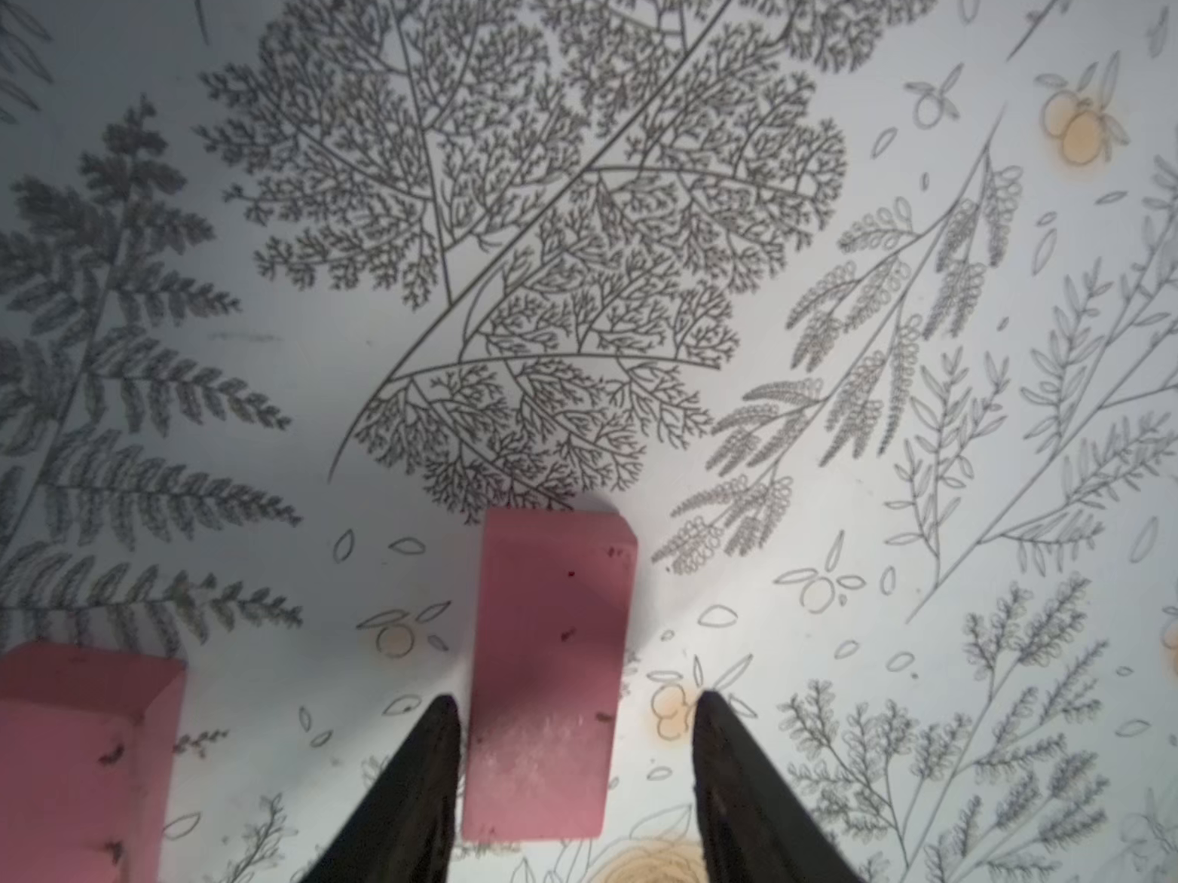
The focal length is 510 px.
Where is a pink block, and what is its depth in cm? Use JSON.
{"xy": [559, 560], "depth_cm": 8.9}
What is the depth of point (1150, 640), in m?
0.128
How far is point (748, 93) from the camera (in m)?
0.093
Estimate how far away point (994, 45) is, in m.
0.097
